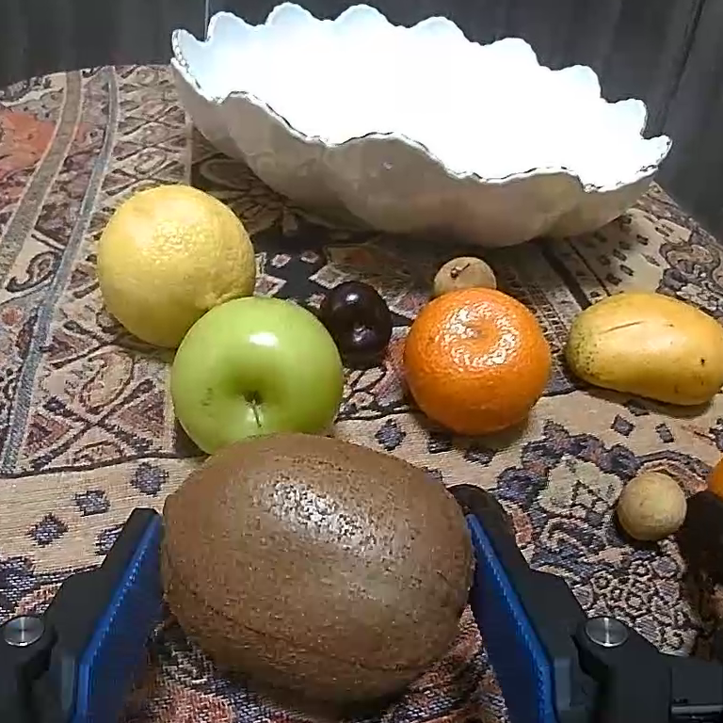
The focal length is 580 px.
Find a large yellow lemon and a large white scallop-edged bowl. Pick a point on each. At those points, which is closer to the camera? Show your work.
Large yellow lemon: pixel (176, 250), depth ≈ 16.9 cm
Large white scallop-edged bowl: pixel (526, 132), depth ≈ 35.5 cm
Comparison: 16.9 < 35.5
Answer: large yellow lemon
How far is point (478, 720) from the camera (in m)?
0.118
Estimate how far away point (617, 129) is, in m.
0.301
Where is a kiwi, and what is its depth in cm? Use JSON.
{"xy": [317, 561], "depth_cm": 8.8}
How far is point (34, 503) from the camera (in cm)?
14.8
